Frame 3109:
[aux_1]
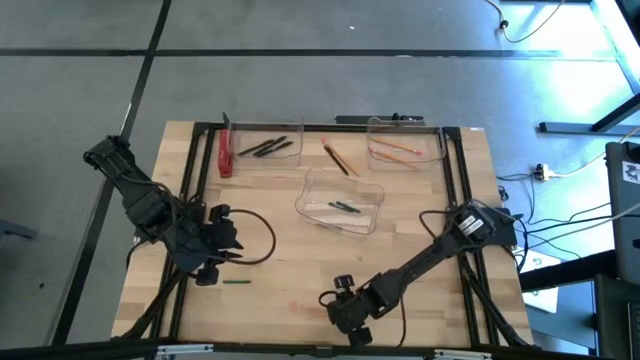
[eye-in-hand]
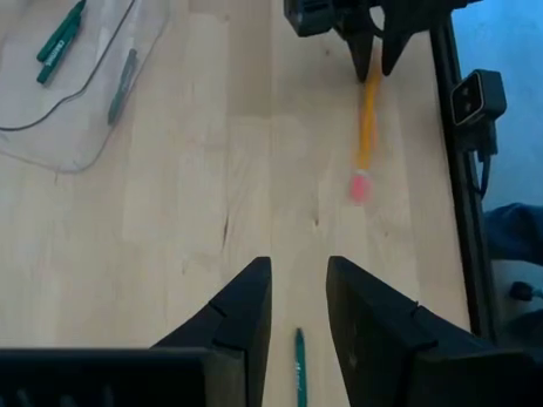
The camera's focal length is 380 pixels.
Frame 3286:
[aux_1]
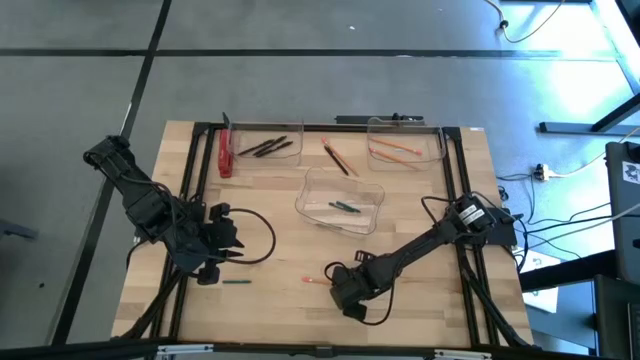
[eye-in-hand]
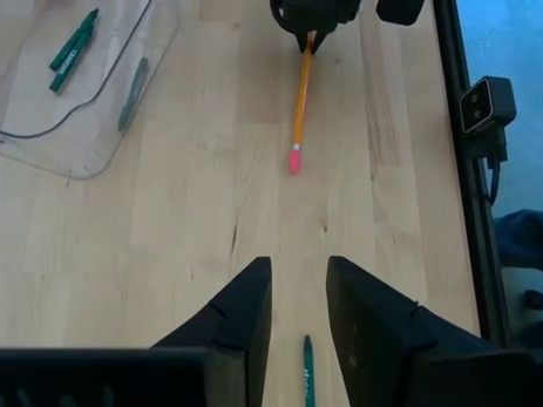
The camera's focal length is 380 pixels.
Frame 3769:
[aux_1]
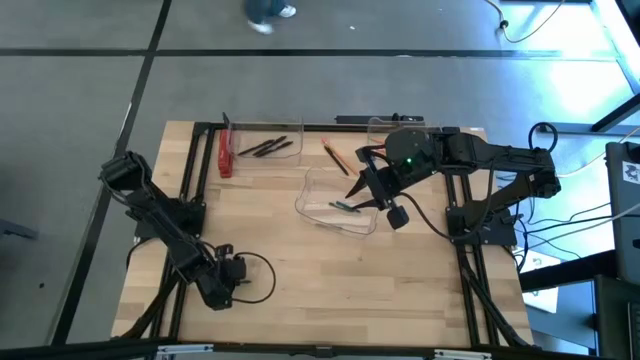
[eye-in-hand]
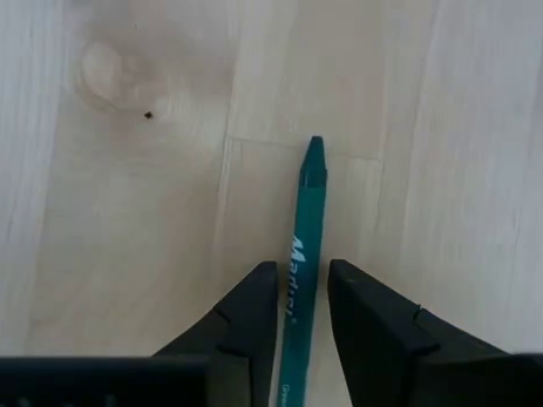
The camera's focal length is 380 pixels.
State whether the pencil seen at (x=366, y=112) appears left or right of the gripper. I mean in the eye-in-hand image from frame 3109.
right
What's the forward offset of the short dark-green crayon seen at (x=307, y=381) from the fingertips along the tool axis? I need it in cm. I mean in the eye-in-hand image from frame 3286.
16.4
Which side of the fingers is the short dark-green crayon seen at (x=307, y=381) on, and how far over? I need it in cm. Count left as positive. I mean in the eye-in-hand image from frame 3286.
-2.8
